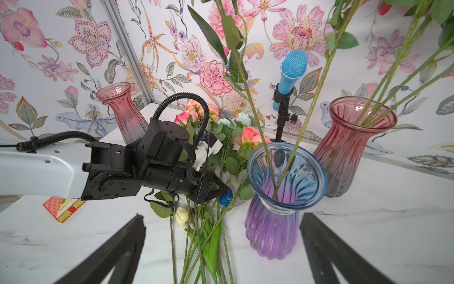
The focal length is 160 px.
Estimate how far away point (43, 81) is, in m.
0.536
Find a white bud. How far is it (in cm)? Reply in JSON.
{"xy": [182, 214], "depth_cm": 37.8}
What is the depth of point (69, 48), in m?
0.569
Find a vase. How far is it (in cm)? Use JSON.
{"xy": [272, 224], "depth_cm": 24.9}
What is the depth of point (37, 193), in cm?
18.8
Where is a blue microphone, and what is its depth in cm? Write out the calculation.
Location: (294, 65)
Edge pixels: (281, 65), (300, 77)
Apparent size = √((300 − 281)² + (77 − 65)²) = 22 px
Real size ≈ 4.3 cm
Depth = focal length × real size / apparent size = 160 × 4.3 / 22 = 31.3 cm
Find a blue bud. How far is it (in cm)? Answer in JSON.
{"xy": [226, 198], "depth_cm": 39.2}
